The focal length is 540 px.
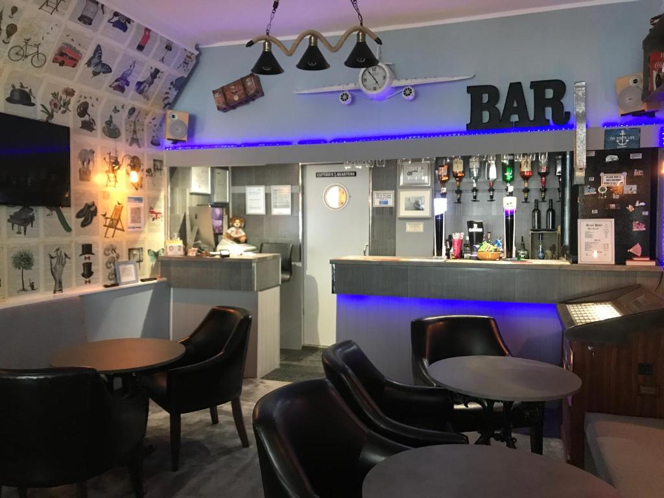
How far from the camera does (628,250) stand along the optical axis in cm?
451

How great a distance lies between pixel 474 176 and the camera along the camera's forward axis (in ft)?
17.8

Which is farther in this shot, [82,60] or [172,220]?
[172,220]

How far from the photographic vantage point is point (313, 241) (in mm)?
6688

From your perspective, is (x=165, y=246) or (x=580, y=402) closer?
(x=580, y=402)

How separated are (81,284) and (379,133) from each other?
128 inches

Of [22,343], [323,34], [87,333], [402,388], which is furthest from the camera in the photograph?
[323,34]

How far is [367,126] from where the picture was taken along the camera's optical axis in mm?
5613

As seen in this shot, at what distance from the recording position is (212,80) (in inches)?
239

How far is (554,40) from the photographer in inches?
196

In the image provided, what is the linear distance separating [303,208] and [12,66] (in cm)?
344

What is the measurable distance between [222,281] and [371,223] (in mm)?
1845

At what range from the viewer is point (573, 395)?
10.8 feet

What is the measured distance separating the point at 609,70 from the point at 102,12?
14.6 feet

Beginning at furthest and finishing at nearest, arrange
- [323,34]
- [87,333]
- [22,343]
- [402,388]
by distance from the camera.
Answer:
[323,34] > [87,333] > [22,343] > [402,388]

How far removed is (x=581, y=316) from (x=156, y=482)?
9.83 ft

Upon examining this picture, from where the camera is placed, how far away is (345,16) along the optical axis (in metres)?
5.16

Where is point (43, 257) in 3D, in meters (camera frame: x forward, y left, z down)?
(4.45, 2.40, 0.07)

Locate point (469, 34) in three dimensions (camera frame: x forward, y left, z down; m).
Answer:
(5.22, -1.34, -2.09)

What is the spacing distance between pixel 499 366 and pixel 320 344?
3.94 m

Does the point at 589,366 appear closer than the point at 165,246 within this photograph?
Yes

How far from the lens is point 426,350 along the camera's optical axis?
12.1 feet

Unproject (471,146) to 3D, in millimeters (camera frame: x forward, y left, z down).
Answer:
(4988, -1302, -957)
